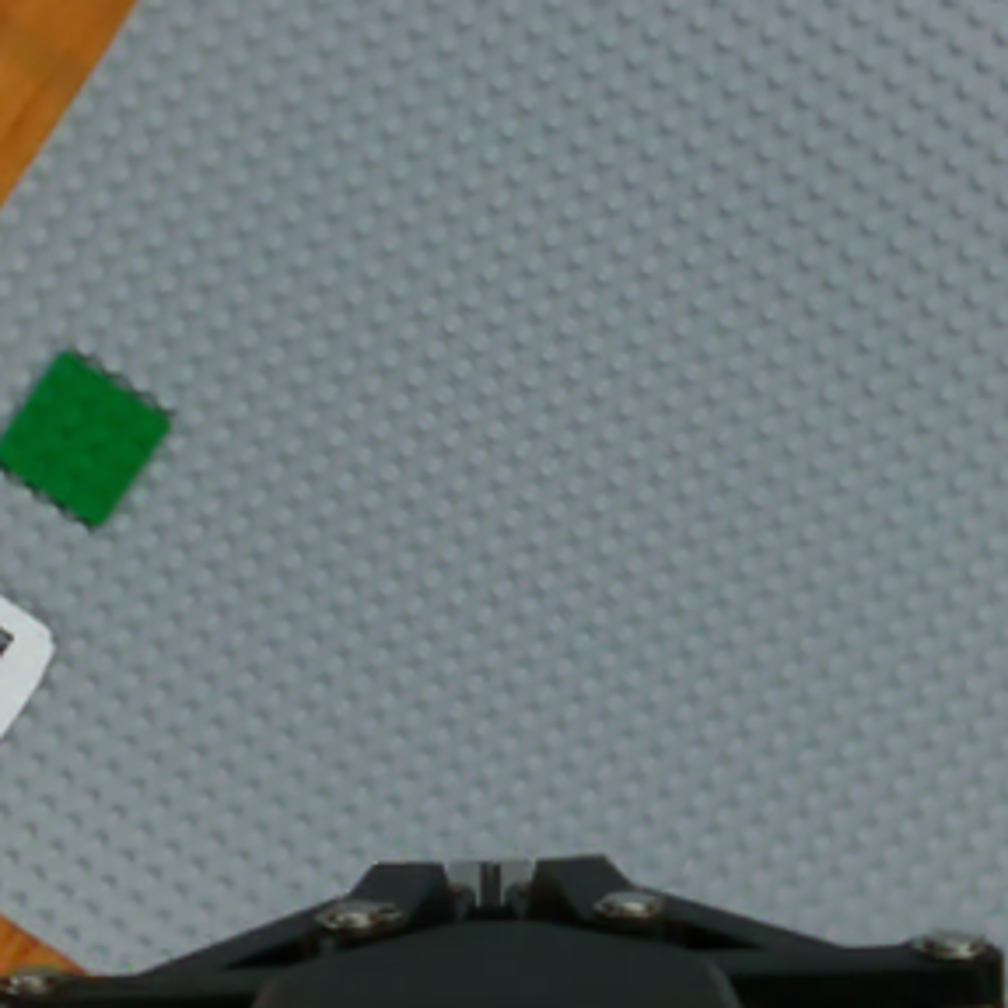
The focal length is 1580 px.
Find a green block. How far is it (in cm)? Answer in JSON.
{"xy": [82, 439], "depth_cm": 39.2}
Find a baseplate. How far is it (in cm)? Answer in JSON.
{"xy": [757, 236], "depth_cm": 39.3}
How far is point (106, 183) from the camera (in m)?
0.388
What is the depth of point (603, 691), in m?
0.401
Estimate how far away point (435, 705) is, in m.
0.401
